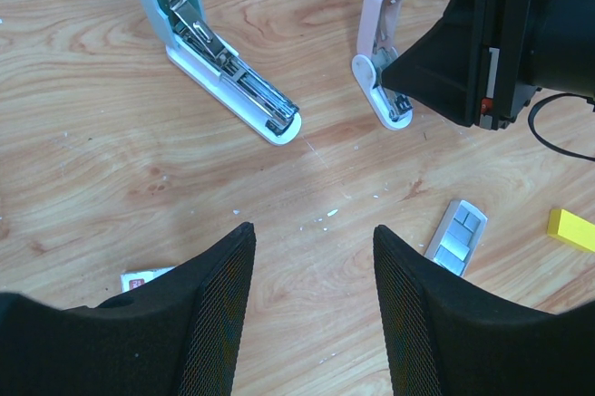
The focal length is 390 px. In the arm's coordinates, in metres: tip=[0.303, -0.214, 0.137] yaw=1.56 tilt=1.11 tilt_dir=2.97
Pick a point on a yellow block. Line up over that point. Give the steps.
Yellow block: at (570, 228)
Going straight down, the gripper lands at: (254, 244)
Error right in the picture ≈ 0.283 m
Error up in the picture ≈ 0.024 m
Picture right, in the arm's axes = (cos(yaw), sin(yaw)) = (cos(1.56), sin(1.56)) = (0.011, 1.000)
Picture up, in the arm's axes = (-sin(yaw), cos(yaw)) = (-1.000, 0.011)
Move = error right × picture right + error up × picture up = 0.283 × (0.011, 1.000) + 0.024 × (-1.000, 0.011) = (-0.021, 0.283) m
New position = tip + move = (0.303, -0.214) + (-0.021, 0.283) = (0.282, 0.069) m
Distance to move = √((-0.021)² + 0.283²) = 0.284 m
Lined up before moving (within 0.02 m)? 0.284 ≥ 0.02, so no
